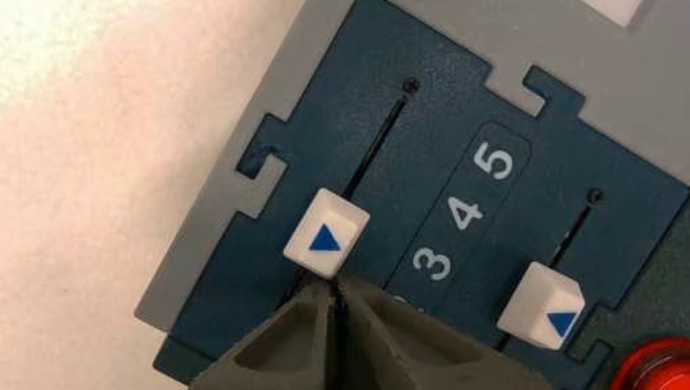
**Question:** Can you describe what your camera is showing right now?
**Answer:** I see my dark gripper fingers close to one of two white slider knobs with blue triangles, on a dark panel with a numbered scale.

**Question:** I want to know how far the point at x=546, y=143 is from the camera.
**Answer:** About 153 mm.

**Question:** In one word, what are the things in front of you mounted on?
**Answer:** Panel

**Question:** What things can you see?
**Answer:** Two sliders, printed numbers, gripper fingers, a round red part

**Question:** Please report the distance between the lens and the point at x=73, y=100.
**Answer:** About 219 mm.

**Question:** Guess how far the top slider at x=326, y=234 is from the lens.
**Answer:** About 136 mm.

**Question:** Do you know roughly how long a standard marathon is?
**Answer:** About 42 kilometres

